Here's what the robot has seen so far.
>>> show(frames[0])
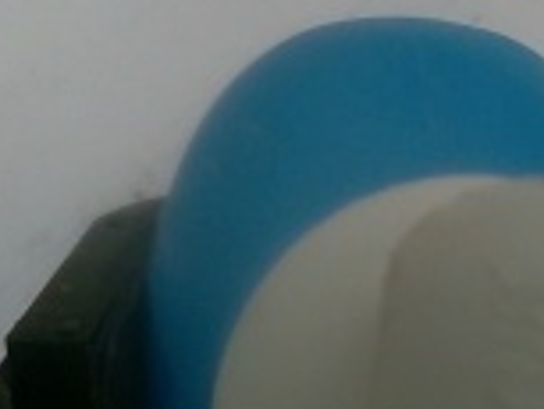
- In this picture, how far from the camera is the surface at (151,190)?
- 34.2 centimetres
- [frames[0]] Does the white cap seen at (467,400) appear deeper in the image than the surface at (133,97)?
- Nope
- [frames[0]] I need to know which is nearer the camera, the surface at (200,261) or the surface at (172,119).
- The surface at (200,261)
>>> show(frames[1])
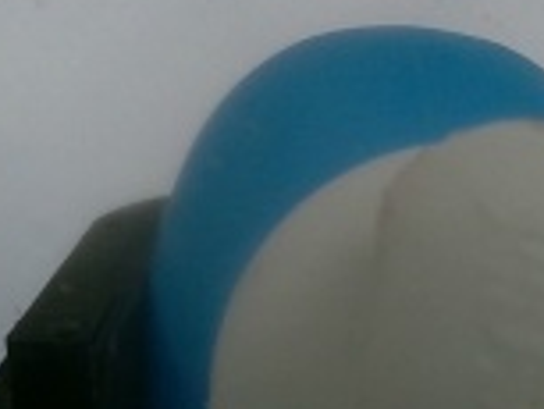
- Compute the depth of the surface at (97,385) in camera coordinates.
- 7.3 centimetres
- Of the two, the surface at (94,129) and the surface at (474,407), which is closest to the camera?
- The surface at (474,407)
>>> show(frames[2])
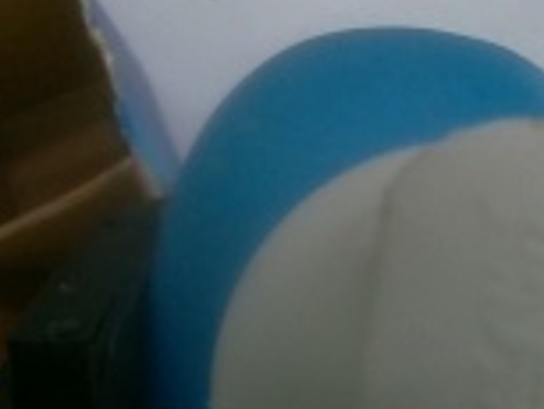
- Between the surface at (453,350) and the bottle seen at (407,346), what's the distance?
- 0.3 centimetres
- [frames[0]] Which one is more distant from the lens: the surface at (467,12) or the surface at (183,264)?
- The surface at (467,12)
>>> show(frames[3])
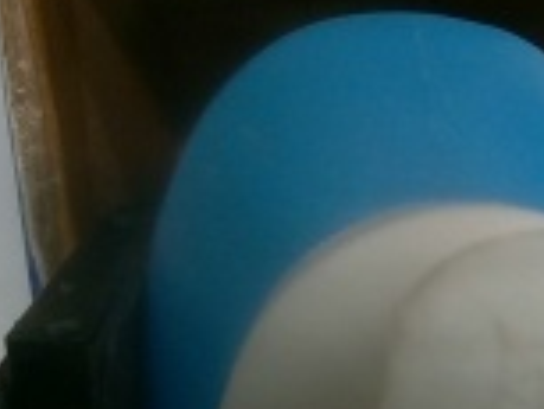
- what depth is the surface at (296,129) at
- 7.9 centimetres
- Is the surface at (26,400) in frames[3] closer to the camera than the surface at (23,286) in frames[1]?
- Yep
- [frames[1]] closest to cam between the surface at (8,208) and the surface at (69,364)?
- The surface at (69,364)
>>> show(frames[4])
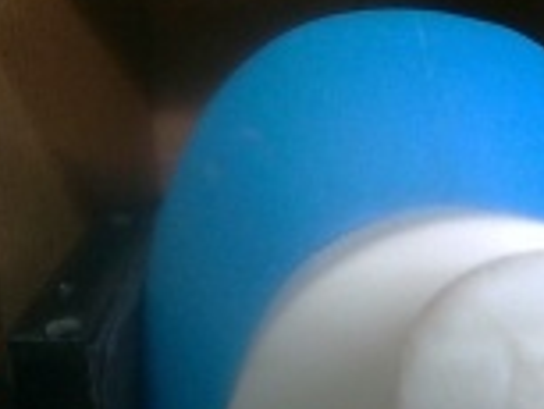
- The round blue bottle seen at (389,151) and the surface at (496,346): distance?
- 2.3 centimetres
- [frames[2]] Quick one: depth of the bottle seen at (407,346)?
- 5.7 centimetres
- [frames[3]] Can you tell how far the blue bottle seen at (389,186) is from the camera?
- 7.0 centimetres
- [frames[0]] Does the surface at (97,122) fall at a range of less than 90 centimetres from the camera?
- Yep
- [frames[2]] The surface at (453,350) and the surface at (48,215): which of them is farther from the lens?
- The surface at (48,215)
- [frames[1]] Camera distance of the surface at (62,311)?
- 7.7 centimetres
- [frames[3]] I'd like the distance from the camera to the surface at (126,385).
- 7.9 centimetres
